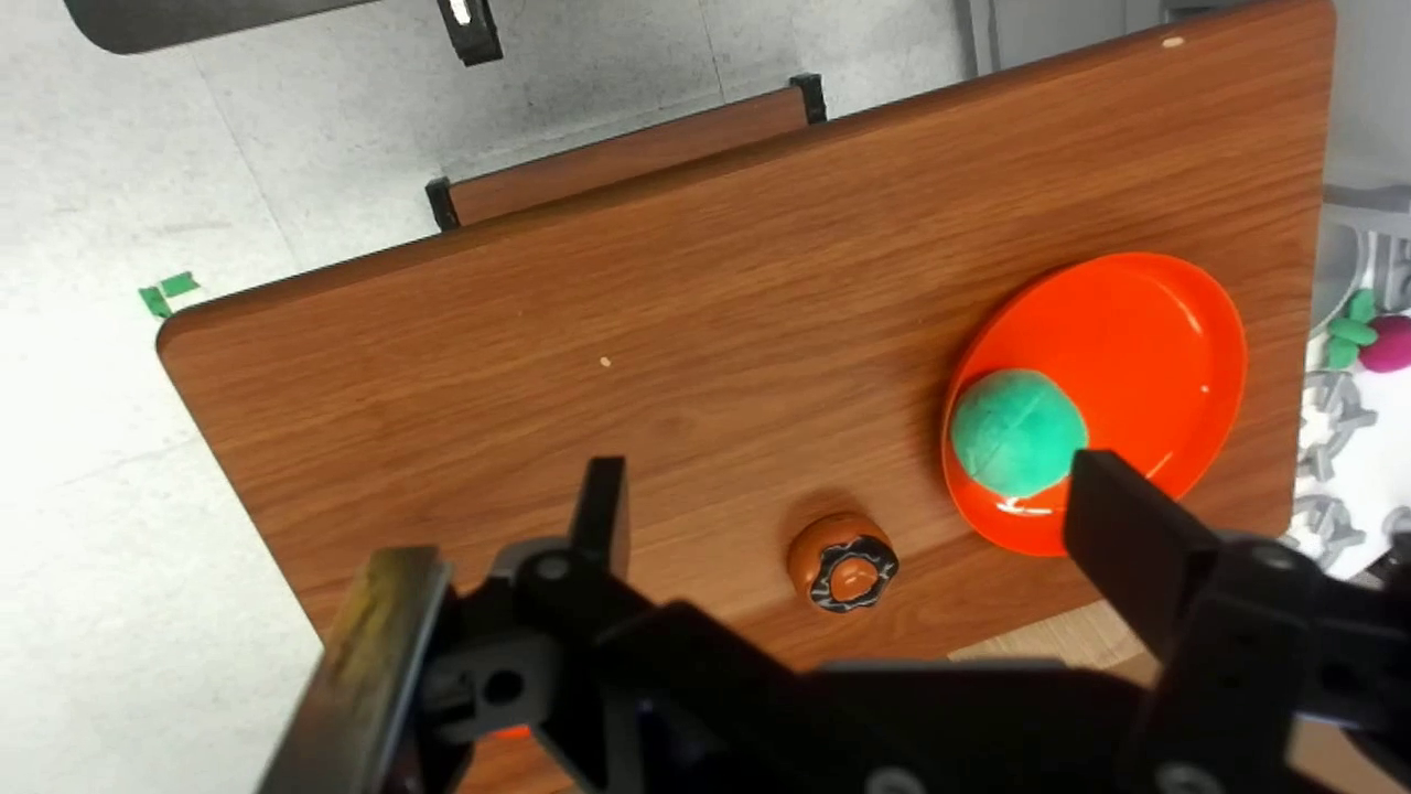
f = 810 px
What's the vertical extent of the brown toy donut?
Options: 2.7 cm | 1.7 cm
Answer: 2.7 cm
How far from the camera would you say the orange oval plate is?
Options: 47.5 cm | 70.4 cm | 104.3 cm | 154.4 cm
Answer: 47.5 cm
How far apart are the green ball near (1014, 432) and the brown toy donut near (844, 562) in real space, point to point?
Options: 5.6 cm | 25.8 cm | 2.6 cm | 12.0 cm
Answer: 12.0 cm
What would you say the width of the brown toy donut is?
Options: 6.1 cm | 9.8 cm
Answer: 6.1 cm
